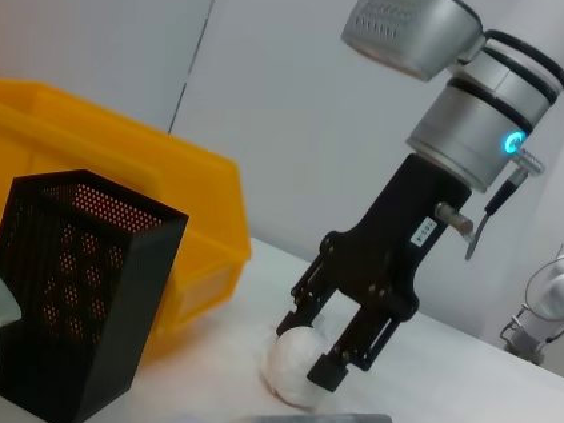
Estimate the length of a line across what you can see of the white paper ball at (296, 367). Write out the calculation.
True size ≈ 4.8 cm
Edges: (296, 327), (296, 404)
Size in the image = 404 - 327 = 77 px
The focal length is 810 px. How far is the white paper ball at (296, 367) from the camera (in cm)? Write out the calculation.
Distance from the camera = focal length * true size / size in the image = 810 * 4.8 / 77 = 50.5 cm
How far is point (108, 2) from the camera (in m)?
0.724
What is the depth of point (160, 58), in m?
0.848
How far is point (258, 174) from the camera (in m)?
0.910
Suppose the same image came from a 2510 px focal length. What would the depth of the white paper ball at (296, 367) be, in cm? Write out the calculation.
Distance from the camera = focal length * true size / size in the image = 2510 * 4.8 / 77 = 156.5 cm
